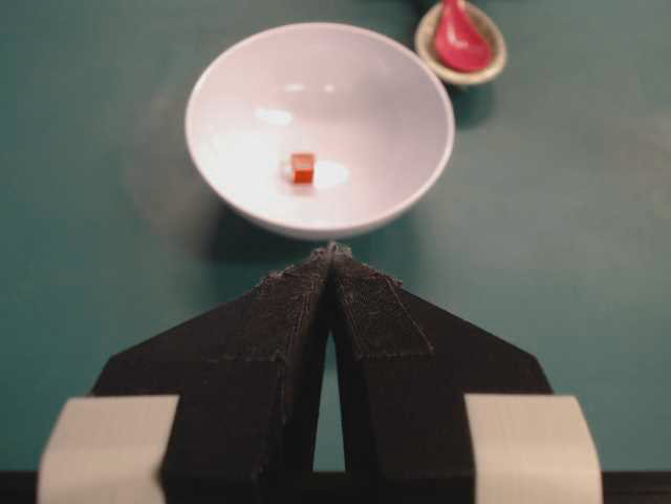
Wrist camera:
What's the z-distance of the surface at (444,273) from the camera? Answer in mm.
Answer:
356
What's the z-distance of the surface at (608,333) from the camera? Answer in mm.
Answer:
336
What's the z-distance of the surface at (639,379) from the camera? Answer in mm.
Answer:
320
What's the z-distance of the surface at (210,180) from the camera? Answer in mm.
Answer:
312
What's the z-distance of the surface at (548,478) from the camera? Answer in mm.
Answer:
66
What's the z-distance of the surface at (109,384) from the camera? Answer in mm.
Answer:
78
